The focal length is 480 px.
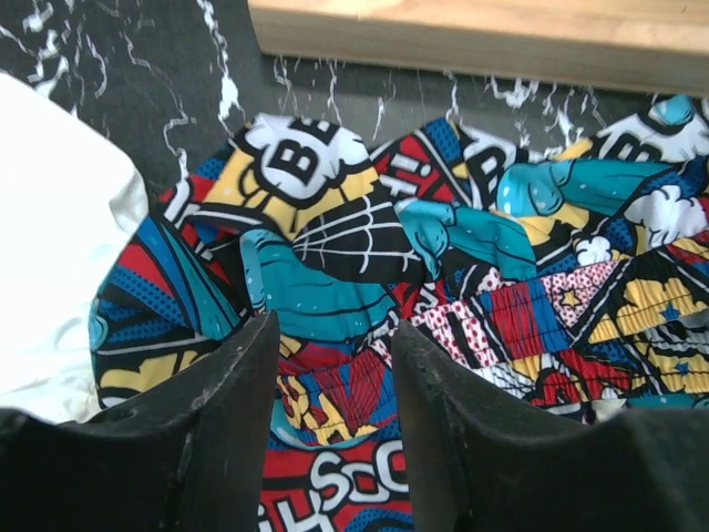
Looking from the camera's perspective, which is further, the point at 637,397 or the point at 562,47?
the point at 562,47

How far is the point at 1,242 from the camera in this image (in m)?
0.258

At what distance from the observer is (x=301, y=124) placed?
0.256 metres

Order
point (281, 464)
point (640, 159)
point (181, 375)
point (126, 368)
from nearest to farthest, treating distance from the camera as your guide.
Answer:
1. point (181, 375)
2. point (126, 368)
3. point (281, 464)
4. point (640, 159)

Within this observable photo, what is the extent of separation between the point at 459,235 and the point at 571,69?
0.135 m

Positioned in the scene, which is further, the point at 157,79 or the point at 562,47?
the point at 157,79

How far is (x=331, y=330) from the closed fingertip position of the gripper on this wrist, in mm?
92

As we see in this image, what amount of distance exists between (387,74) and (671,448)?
0.316 m

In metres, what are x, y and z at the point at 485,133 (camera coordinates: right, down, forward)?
(0.086, -0.087, 0.318)

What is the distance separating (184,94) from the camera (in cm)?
30.9

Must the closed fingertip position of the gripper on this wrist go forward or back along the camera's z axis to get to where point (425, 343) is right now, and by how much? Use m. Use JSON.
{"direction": "back", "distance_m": 0.030}

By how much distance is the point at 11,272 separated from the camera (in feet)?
0.844

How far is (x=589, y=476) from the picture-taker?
42mm

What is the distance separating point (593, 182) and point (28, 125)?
0.331 m

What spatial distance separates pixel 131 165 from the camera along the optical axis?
0.286m

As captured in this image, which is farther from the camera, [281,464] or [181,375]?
[281,464]

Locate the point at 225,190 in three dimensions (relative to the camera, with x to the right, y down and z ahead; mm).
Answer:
(-66, -39, 244)

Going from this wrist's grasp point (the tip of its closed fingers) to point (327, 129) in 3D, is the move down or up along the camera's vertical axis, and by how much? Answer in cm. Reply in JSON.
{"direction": "up", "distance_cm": 9.2}

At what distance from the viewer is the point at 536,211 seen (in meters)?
0.289

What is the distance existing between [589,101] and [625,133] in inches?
1.26

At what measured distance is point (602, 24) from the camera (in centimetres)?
27.0

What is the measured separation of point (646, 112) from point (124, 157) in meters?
0.330

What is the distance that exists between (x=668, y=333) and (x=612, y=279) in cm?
3.6

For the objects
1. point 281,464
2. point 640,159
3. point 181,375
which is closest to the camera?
point 181,375

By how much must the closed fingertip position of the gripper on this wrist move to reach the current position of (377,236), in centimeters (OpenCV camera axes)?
(1.9, -3.5, 10.7)

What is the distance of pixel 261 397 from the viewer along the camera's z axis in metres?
0.131

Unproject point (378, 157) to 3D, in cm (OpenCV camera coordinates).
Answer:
(1.4, -6.3, 28.2)
